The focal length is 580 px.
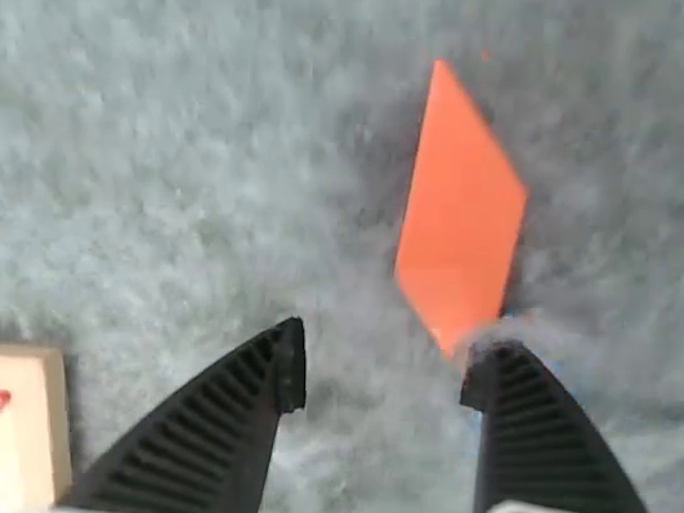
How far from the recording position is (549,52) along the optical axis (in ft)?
0.44

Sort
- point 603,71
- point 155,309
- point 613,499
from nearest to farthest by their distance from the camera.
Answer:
point 613,499
point 603,71
point 155,309

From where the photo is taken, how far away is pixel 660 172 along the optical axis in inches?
5.33

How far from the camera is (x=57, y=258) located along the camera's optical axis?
15.7cm

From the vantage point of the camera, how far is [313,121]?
0.470 ft

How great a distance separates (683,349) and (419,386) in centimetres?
6.5

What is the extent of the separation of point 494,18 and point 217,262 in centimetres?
9.1

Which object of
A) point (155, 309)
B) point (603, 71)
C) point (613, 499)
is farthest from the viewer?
point (155, 309)

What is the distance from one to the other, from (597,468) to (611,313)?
0.07 m

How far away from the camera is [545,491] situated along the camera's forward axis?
0.08 metres

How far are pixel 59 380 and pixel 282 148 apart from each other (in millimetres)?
87

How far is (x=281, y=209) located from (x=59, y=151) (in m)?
0.06

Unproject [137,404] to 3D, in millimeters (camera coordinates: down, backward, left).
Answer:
(41, -163, 57)

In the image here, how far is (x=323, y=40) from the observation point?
0.458 feet

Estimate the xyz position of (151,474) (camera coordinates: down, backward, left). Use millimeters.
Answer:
(32, -86, 28)

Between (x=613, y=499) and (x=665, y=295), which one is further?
(x=665, y=295)

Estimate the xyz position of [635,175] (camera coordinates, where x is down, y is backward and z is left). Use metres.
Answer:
(-0.019, -0.136, -0.069)

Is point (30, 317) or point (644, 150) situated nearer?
point (644, 150)

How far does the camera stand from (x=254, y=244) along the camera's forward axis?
151 mm

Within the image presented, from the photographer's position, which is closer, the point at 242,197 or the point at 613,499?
the point at 613,499

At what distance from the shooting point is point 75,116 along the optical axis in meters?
0.15

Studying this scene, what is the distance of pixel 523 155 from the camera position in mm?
139

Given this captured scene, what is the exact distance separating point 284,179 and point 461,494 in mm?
96
